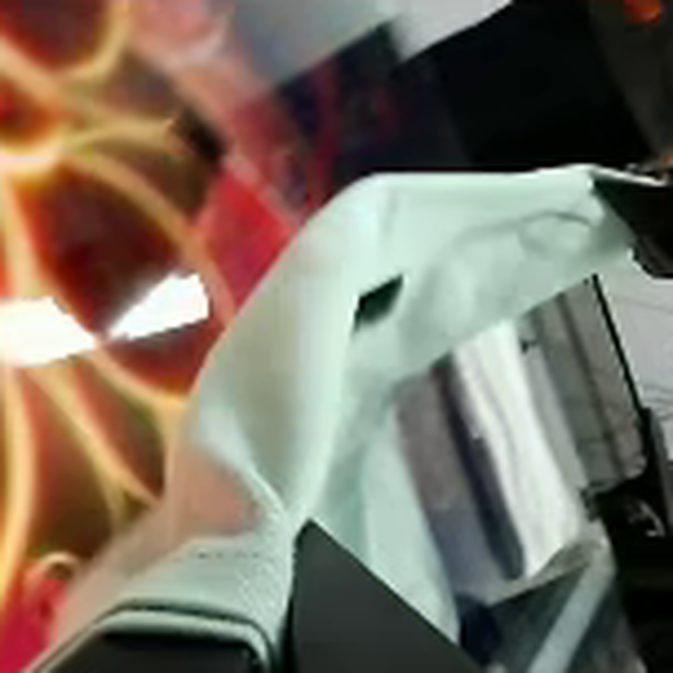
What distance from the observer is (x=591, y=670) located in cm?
109.4

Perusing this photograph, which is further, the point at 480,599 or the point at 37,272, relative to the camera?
the point at 480,599

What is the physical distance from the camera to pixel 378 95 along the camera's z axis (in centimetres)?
98.8

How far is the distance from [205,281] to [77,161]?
4.44 inches

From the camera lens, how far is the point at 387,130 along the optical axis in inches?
38.72

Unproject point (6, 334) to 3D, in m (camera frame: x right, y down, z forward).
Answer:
(-0.150, -0.001, 0.478)

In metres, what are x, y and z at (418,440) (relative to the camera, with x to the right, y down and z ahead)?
(0.065, 0.083, 0.854)

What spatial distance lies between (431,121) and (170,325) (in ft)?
1.89

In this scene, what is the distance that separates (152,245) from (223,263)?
0.235ft

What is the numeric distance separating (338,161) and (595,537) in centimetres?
59.0

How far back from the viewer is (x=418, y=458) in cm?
84.5

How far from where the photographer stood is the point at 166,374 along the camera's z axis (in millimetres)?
576

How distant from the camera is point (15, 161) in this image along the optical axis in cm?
51.9

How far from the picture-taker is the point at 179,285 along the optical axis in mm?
612

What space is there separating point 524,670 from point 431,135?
524 mm

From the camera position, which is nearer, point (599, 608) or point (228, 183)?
point (228, 183)

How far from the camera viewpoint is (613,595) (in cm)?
122.9

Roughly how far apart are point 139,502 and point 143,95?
10.11 inches

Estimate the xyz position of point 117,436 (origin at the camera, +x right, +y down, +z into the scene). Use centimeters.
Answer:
(-10.9, 5.0, 52.5)

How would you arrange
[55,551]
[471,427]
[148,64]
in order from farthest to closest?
[471,427] > [148,64] > [55,551]

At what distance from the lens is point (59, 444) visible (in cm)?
48.7

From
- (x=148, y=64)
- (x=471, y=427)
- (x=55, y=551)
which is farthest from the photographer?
(x=471, y=427)

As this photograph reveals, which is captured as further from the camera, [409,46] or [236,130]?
[409,46]
